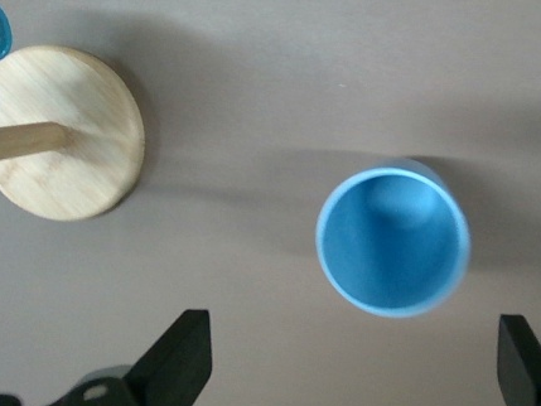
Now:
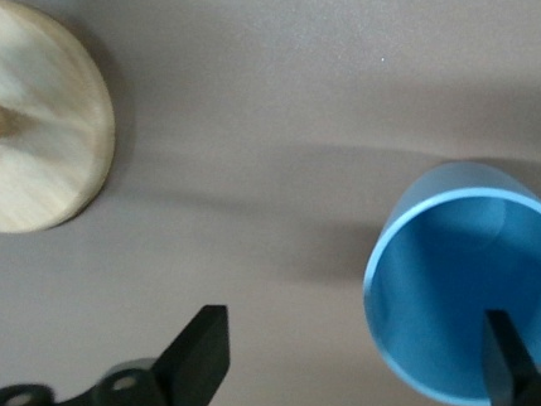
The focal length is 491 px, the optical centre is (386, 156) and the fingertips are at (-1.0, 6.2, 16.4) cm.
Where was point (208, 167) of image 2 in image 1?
[215, 167]
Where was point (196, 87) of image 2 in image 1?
[204, 108]
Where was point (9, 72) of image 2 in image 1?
[68, 99]
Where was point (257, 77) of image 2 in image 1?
[250, 100]
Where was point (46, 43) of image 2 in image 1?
[95, 78]
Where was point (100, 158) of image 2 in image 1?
[134, 162]
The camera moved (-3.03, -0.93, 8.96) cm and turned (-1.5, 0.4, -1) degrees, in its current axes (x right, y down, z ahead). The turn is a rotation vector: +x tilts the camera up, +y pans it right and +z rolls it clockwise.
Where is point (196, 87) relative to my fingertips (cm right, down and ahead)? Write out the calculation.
Match in image 1: (204, 108)
Lens distortion: small
Corrected for the turn = (204, 108) rotated by (1.5, -0.4, 1) degrees = (201, 92)
Disparity in x = 201 - 196 = 5 px, too small to triangulate
Estimated depth ≈ 26.5 cm
Right of the camera = (x - centre x) × depth / focal length = (196 - 386) × 26.5 / 491 = -10.3 cm
Down from the camera = (y - centre y) × depth / focal length = (87 - 156) × 26.5 / 491 = -3.7 cm
Offset = (right, down, depth) - fingertips = (-10.3, -3.7, 26.5) - (-1.0, 6.2, 16.4) = (-9.3, -9.9, 10.1) cm
If I closed now, would that point be between the fingertips? no
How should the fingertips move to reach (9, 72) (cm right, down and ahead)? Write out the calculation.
Match in image 1: (68, 99)
Lens distortion: small
Corrected for the turn = (68, 99) rotated by (1.5, -0.4, 1) degrees = (63, 80)
Disparity in x = 63 - 9 = 54 px
Pixels from centre = 63 - 386 = -323 px
Depth = (focal length × move right - pixels from centre × move ahead) / disparity = (491 × (-3.03) - (-323) × 8.96) / 54 = (-1487.73 - (-2894.08)) / 54 = 1406.35 / 54 = 26.0 cm
Right of the camera ≈ -20.2 cm
Down from the camera ≈ -4.5 cm
Offset = (right, down, depth) - fingertips = (-20.2, -4.5, 26.0) - (-1.0, 6.2, 16.4) = (-19.2, -10.7, 9.6) cm
If I closed now, would that point be between the fingertips? no
